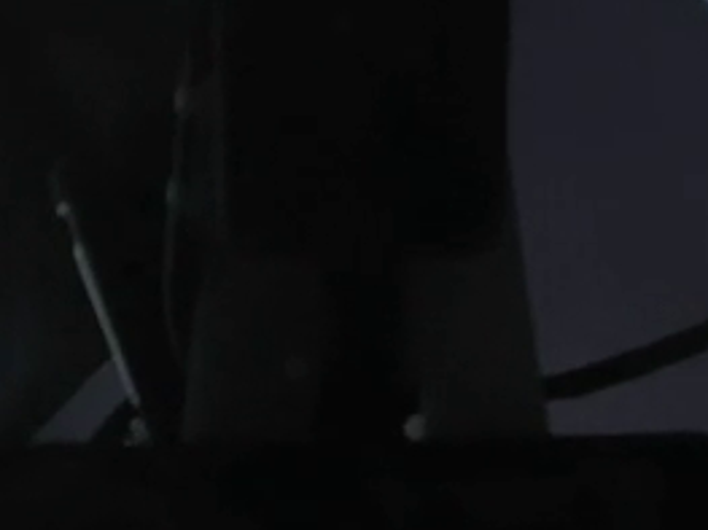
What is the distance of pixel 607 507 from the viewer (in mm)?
87

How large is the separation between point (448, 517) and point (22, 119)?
0.119 ft

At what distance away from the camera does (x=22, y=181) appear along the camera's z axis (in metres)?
0.082

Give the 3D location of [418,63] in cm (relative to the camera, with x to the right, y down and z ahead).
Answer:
(0.4, -1.2, 8.2)

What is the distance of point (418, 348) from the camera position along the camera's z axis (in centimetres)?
8.5

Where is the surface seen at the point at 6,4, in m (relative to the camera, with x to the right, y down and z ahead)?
(-0.021, -0.016, 0.081)

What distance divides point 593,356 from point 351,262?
16 mm

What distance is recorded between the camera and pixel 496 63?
82 mm

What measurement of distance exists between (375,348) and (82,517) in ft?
0.071

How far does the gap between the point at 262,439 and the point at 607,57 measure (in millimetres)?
32

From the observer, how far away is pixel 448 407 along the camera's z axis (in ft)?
0.281

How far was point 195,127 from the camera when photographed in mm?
82

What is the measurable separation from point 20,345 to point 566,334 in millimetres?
34

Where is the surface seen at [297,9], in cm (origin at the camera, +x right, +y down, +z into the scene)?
(-0.3, -1.5, 8.1)

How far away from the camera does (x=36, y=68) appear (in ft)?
0.267

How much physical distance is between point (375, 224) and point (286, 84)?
0.033ft

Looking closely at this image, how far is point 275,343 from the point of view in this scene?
0.084 metres

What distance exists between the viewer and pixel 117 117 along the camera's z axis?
8.2 centimetres
